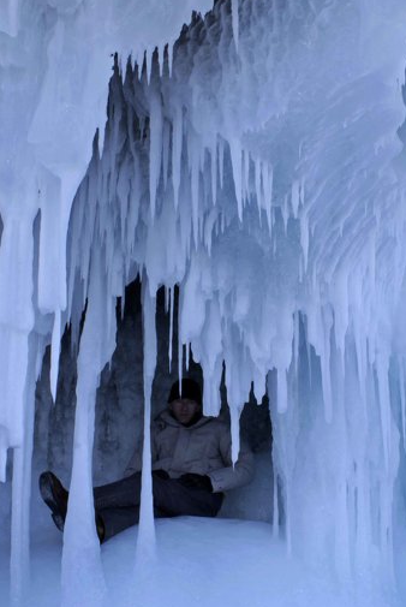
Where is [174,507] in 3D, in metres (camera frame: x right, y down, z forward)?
(-0.17, 1.22, 5.06)

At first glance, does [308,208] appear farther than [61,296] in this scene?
Yes

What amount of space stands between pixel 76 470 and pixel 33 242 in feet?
4.18

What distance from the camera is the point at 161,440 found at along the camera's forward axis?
18.2 feet

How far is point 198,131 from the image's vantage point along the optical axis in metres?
3.76

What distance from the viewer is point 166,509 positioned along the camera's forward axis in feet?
16.5

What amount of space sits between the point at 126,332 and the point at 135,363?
9.3 inches

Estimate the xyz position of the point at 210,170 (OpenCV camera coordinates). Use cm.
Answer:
(4, -62, 411)

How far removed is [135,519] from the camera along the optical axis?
492 cm

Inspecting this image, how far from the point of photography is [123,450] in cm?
605

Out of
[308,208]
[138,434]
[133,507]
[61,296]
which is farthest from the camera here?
[138,434]

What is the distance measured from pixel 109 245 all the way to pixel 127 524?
5.33 feet

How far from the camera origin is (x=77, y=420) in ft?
13.9

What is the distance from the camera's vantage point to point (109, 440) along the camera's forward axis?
239 inches

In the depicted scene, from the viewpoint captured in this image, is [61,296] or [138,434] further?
[138,434]

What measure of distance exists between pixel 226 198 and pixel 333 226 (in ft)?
1.74

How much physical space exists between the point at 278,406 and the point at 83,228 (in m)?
1.35

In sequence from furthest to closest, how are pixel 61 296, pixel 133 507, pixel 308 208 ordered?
1. pixel 133 507
2. pixel 308 208
3. pixel 61 296

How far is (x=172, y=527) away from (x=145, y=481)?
38 cm

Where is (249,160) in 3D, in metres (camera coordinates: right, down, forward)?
(0.20, -0.62, 3.80)

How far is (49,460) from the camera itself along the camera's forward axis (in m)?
5.81

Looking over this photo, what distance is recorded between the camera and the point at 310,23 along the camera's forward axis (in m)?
3.32

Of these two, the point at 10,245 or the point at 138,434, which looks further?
the point at 138,434
